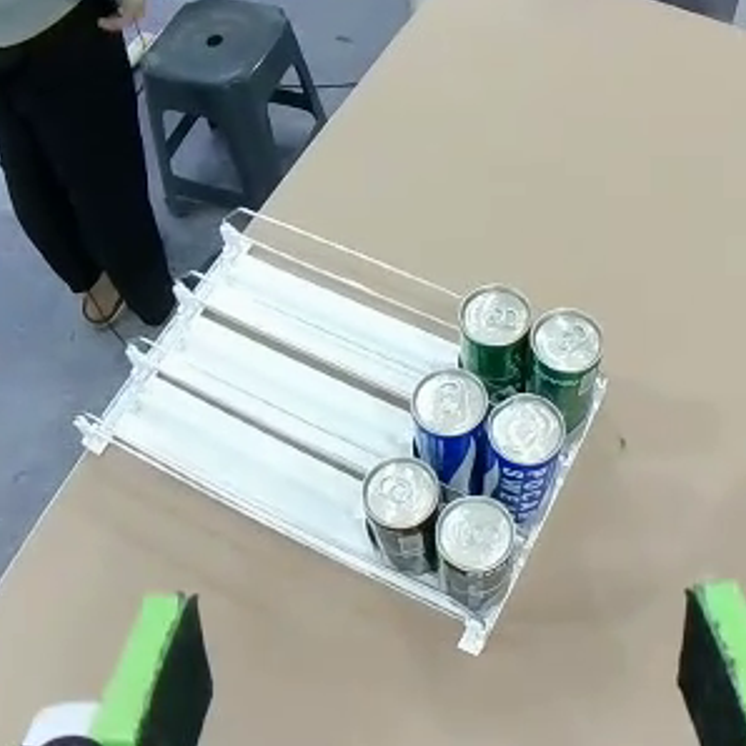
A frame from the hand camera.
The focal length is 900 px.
Q: how wide the green can @ <569, 341> is? A rough figure will do.
A: About 4cm
Q: Estimate the blue-and-white can @ <524, 424>'s real width, not how big it looks in the image. A rough figure will do.
A: About 4cm
Q: Along the viewing direction, how far away is the green can @ <569, 341>? A rough figure will do.
A: About 62cm
